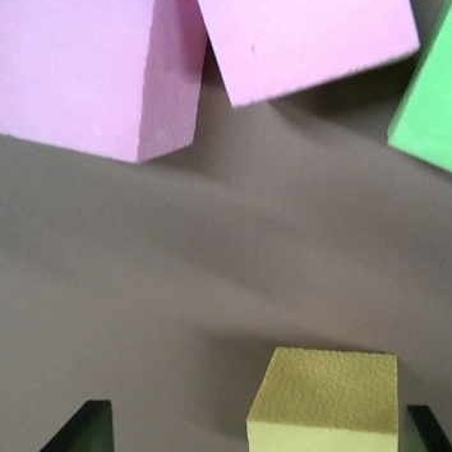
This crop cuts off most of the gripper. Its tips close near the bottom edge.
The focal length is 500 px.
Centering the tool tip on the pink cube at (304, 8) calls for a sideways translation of 15 mm right.
